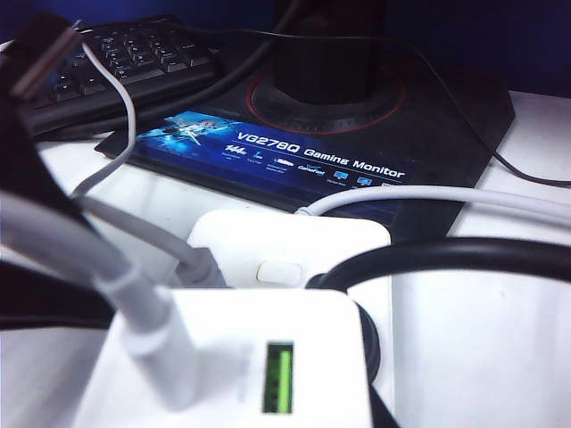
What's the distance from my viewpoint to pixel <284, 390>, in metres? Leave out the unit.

0.063

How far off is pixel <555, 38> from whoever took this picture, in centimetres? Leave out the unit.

29.7

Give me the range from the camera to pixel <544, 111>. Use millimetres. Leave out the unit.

297

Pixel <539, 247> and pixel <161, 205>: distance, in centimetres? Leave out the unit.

21.1

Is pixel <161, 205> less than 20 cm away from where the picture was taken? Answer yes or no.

no

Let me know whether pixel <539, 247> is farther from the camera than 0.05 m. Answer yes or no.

yes

